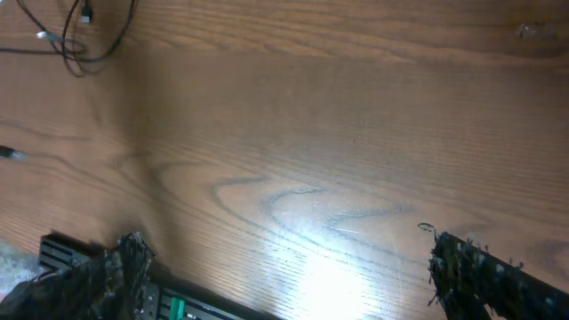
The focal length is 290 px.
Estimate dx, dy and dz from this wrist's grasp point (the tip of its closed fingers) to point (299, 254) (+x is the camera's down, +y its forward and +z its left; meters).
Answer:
(0.100, 0.312, -0.025)

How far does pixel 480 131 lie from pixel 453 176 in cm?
6.0

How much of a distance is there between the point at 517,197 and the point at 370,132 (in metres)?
0.178

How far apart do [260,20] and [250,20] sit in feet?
0.057

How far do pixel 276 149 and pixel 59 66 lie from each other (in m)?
0.491

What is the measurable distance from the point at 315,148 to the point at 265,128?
0.262 feet

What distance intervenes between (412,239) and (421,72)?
0.208m

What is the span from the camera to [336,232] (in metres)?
0.389

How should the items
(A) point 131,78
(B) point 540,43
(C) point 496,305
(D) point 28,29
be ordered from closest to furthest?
(C) point 496,305, (B) point 540,43, (A) point 131,78, (D) point 28,29

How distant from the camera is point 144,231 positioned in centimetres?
49.8

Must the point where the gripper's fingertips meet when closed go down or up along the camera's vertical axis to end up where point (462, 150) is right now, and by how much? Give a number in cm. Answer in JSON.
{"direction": "up", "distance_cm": 4.4}

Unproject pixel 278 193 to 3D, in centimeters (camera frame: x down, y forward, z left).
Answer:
(5.0, 41.6, 0.4)

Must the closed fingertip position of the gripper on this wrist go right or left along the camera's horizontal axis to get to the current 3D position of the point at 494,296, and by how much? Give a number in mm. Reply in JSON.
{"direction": "right", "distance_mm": 51}

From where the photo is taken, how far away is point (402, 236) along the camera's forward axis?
14.24 inches

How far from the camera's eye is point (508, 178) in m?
0.325

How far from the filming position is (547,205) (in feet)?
1.027

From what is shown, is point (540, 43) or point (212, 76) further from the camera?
point (212, 76)

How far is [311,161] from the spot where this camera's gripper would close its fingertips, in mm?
310

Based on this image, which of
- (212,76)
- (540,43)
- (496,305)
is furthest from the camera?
(212,76)

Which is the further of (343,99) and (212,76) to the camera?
(212,76)

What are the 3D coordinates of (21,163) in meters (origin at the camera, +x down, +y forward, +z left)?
(0.009, 0.608, 0.553)

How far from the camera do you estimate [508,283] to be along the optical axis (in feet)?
0.210

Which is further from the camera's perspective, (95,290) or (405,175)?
(405,175)

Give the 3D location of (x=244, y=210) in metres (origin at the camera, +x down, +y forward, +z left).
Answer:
(0.077, 0.435, 0.057)

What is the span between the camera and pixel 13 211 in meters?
0.617

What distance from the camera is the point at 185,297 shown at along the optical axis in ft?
1.469

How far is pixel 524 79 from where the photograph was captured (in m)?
0.319
